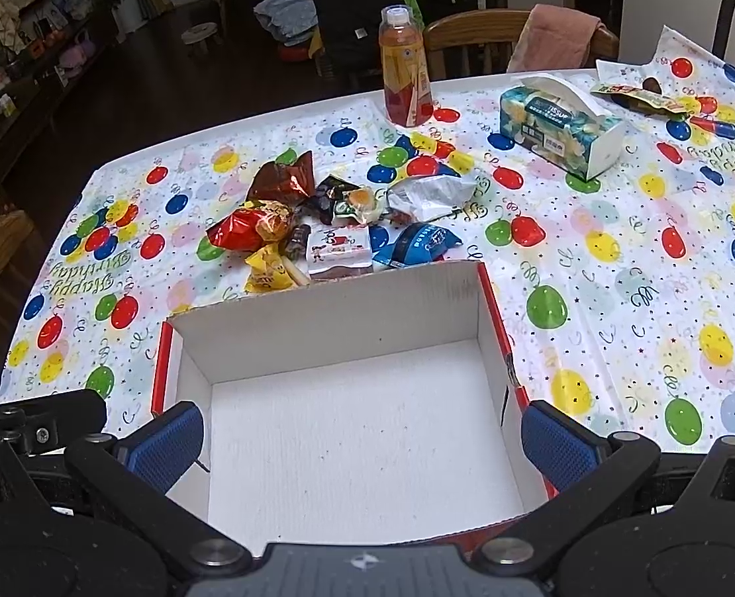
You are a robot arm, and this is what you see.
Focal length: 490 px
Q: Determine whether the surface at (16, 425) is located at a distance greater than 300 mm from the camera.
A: nope
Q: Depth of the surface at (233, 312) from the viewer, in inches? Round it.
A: Close to 16 in.
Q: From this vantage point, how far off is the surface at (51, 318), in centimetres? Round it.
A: Roughly 59 cm from the viewpoint.
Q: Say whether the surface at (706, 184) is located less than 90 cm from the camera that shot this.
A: yep
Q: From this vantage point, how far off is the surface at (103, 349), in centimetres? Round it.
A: Depth: 54 cm.
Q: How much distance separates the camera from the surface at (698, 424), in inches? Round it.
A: Estimated at 15 in.
